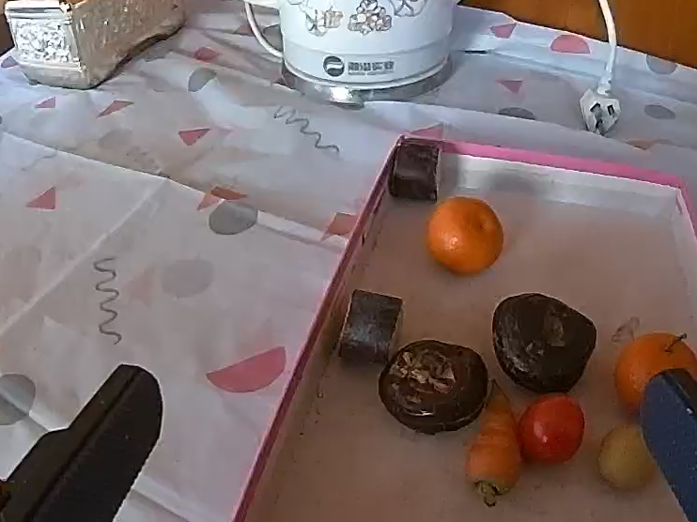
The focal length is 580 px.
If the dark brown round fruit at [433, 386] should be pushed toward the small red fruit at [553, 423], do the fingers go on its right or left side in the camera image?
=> left
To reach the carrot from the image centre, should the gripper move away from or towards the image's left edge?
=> away from
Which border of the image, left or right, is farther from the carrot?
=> left
